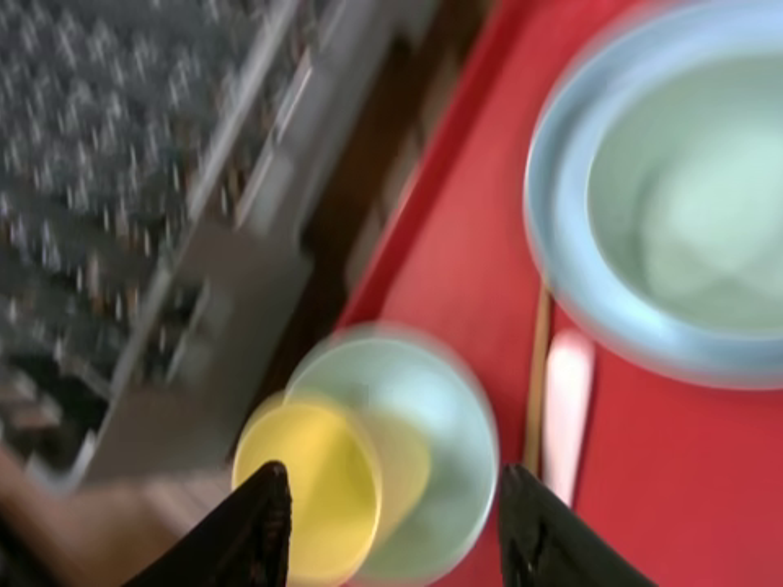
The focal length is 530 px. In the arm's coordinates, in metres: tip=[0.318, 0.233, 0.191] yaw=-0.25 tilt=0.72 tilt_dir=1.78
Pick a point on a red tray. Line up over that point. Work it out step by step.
Red tray: pixel (751, 488)
Going straight down, the gripper lands at: (530, 430)
Offset right in the image ≈ 0.094 m
Offset up in the image ≈ -0.022 m
Image right, in the arm's axes = (cos(yaw), sin(yaw)) = (cos(-0.25), sin(-0.25)) = (0.969, -0.247)
Image up, in the arm's axes = (-sin(yaw), cos(yaw)) = (0.247, 0.969)
Move = offset right · image right + offset up · image up = 0.094 · (0.969, -0.247) + (-0.022) · (0.247, 0.969) = (0.086, -0.045) m
New position = tip + move = (0.318, 0.233) + (0.086, -0.045) = (0.404, 0.188) m
Length of the move = √(0.086² + (-0.045)²) = 0.097 m
Lined up before moving (within 0.02 m)? 0.097 ≥ 0.02, so no
